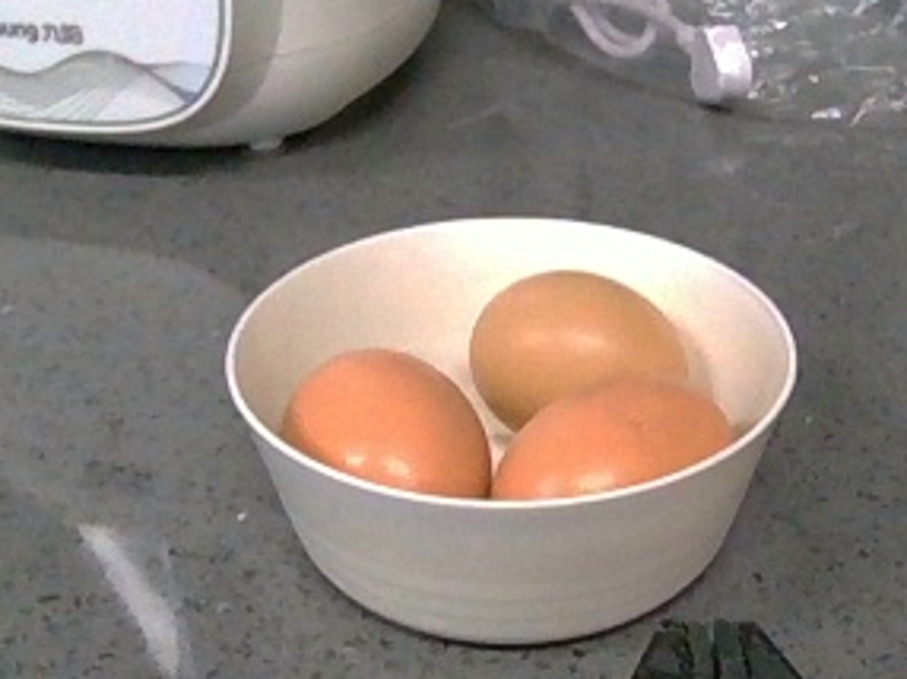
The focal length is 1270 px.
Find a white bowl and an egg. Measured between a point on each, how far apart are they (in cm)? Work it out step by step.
White bowl: pixel (486, 572), depth ≈ 23.3 cm
Egg: pixel (372, 414), depth ≈ 25.4 cm
Offset across the image ≈ 3.8 cm
Depth offset = 25.4 − 23.3 = 2.1 cm
Distance = √(offset across the image² + depth offset²) = √(3.8² + 2.1²) = 4.3 cm
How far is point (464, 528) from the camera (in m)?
0.224
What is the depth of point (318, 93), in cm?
46.5
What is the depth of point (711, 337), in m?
0.299
